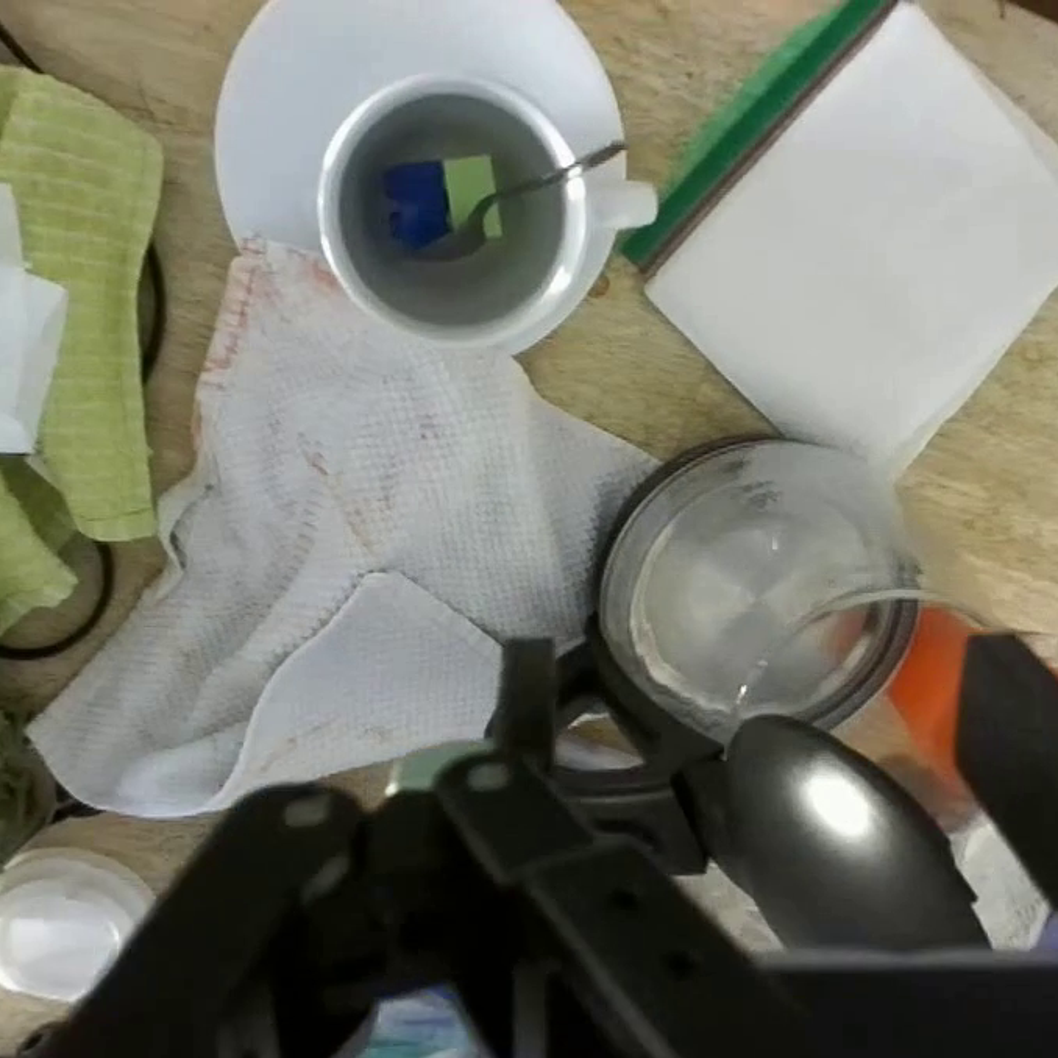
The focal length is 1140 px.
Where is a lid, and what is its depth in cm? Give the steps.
Location: (67, 902)
Opposite edges: (6, 989), (98, 855)
Size in the image = sqrt((98 - 6)^2 + (989 - 855)^2) = 163 px
True size ≈ 8.5 cm
Distance from the camera = focal length * true size / size in the image = 1140 * 8.5 / 163 = 59.4 cm
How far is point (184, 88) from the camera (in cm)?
47.4
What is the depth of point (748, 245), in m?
0.512
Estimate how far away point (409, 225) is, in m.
0.460
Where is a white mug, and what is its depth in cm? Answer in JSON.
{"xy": [490, 298], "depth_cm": 43.4}
